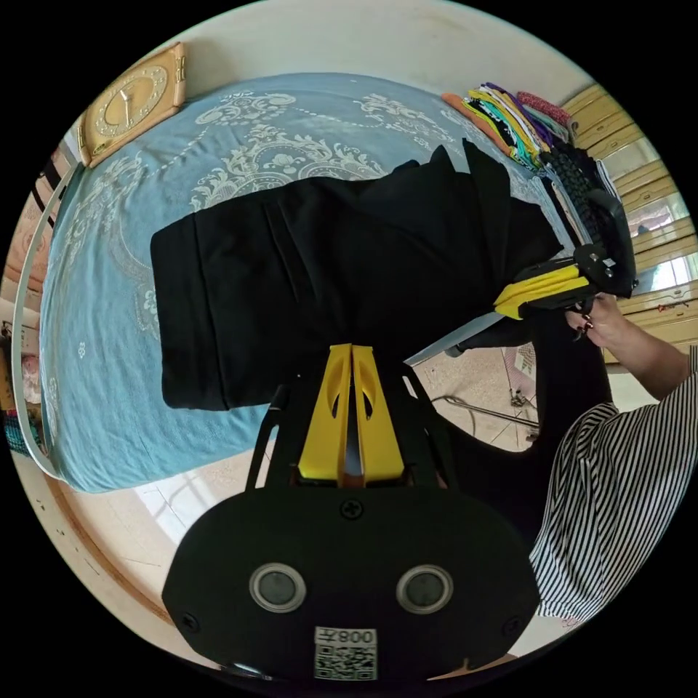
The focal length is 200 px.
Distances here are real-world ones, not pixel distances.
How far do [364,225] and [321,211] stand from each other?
5.1 centimetres

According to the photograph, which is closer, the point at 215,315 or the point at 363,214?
the point at 215,315

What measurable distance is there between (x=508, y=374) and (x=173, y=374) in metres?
1.415

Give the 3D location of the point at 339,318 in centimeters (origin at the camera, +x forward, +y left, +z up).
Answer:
(18.4, 1.3, 3.4)

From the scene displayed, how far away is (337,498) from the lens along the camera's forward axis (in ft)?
0.162

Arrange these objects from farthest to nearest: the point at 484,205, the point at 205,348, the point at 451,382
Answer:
the point at 451,382 → the point at 484,205 → the point at 205,348

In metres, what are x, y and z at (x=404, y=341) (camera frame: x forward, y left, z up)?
(0.209, -0.054, 0.016)

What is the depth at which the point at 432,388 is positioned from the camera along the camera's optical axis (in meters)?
0.824

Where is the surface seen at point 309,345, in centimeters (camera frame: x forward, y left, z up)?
(17.4, 3.8, 0.9)

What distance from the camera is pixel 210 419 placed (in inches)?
6.63

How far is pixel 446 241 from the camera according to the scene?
0.229 metres

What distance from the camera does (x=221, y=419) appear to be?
0.172 metres

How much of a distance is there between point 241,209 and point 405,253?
0.613 feet

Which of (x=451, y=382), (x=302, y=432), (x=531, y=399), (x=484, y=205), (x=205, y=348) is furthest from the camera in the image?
(x=531, y=399)

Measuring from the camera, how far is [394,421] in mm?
78

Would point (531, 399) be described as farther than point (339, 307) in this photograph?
Yes

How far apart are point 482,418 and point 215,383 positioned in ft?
3.865

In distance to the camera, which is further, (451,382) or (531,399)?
(531,399)

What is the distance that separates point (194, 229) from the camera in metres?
0.146

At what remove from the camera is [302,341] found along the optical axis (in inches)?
6.78

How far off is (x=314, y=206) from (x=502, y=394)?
1279mm

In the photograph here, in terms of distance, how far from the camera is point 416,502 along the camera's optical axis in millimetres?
48

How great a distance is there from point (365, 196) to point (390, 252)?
0.269 feet
